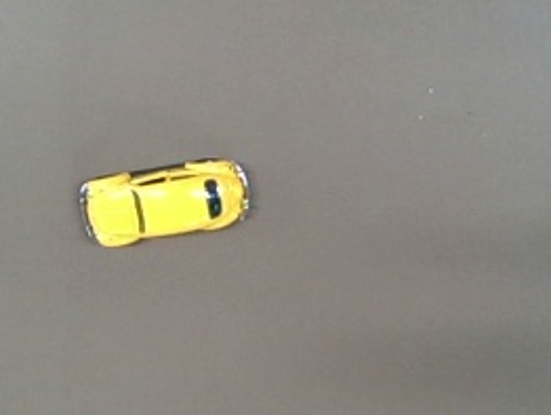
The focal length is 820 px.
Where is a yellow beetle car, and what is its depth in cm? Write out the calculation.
Position in the image: (200, 194)
Edges: (82, 216), (248, 187)
Span in the image = √((248 − 82)² + (216 − 187)²) = 169 px
Real span ≈ 11.3 cm
Depth = focal length × real span ÷ span in the image = 820 × 11.3 ÷ 169 = 54.8 cm
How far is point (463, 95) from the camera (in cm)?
55.9
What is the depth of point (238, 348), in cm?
58.9
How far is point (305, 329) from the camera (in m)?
0.587
